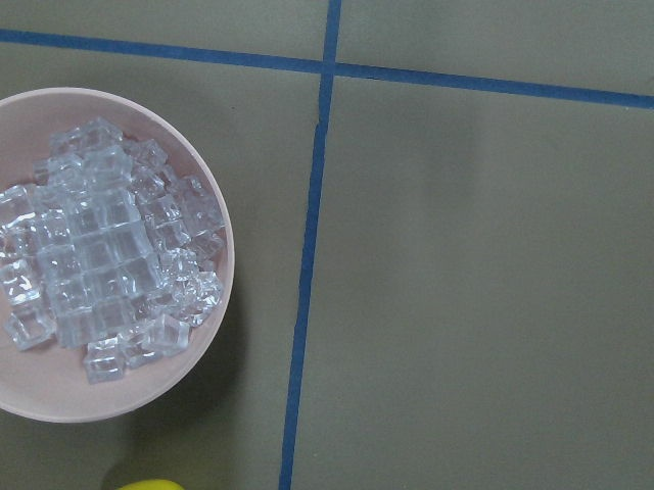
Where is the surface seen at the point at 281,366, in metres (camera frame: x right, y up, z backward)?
(-0.038, -0.100, -0.384)

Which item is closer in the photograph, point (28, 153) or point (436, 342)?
point (28, 153)

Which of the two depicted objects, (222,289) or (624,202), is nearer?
(222,289)

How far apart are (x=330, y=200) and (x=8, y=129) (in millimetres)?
223

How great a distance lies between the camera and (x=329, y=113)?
1.237 feet

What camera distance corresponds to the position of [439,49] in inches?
14.80

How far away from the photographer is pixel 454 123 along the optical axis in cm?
37.8

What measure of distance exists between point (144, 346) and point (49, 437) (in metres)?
0.143

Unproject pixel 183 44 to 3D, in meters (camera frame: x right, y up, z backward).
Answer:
(-0.115, 0.158, -0.374)

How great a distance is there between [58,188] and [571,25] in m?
0.405

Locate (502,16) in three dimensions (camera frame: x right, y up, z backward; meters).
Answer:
(0.138, 0.181, -0.376)

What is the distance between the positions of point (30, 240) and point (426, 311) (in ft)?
0.971

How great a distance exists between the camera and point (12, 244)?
0.326 meters

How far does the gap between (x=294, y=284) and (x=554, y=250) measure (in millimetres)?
211

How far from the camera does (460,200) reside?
1.247 ft

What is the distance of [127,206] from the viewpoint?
0.317 metres

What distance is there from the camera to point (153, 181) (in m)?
0.324

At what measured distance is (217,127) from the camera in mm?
376

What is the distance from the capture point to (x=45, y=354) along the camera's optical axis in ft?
1.100

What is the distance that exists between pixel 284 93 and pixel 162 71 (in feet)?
0.321

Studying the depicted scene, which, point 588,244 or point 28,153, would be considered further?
point 588,244
